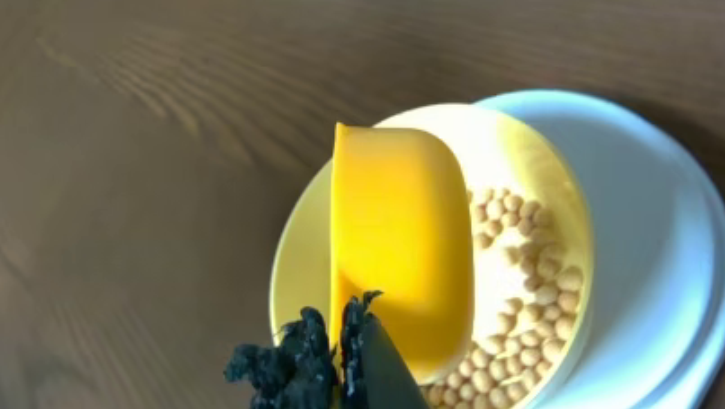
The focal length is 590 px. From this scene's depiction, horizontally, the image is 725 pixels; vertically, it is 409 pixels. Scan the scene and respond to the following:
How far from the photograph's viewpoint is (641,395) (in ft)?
0.64

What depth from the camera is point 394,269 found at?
4.72 inches

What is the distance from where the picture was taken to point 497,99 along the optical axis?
10.50 inches

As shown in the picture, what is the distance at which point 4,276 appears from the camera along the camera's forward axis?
52.2 cm

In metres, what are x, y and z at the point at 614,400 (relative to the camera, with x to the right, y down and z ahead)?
(0.080, 0.062, 0.199)

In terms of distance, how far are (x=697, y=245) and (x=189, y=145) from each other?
357mm

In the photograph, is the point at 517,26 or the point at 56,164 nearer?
the point at 517,26

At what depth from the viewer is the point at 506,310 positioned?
8.54 inches

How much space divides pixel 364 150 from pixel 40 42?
0.79m

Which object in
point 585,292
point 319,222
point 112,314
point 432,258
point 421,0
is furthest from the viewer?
point 112,314

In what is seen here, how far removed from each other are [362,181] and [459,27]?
9.99 inches

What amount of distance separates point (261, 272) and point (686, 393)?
0.23 meters

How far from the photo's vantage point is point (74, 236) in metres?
0.48

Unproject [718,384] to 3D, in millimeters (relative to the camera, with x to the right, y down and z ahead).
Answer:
(123, 62, 217)

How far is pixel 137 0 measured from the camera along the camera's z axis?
631mm

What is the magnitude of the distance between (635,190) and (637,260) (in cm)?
2.6

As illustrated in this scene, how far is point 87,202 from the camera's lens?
1.639 feet

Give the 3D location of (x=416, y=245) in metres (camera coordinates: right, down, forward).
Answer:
(0.011, 0.008, 0.122)

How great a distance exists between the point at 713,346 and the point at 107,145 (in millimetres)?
486

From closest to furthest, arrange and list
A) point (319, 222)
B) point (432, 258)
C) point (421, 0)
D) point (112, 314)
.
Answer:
1. point (432, 258)
2. point (319, 222)
3. point (421, 0)
4. point (112, 314)

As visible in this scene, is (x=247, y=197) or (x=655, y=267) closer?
(x=655, y=267)

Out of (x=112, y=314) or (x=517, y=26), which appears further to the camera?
(x=112, y=314)

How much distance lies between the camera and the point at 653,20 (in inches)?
11.26
